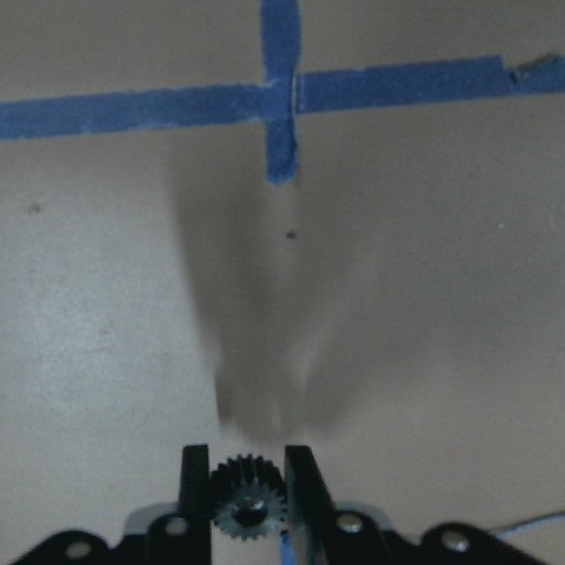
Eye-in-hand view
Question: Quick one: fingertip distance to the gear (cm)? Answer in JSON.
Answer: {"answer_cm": 1.7}

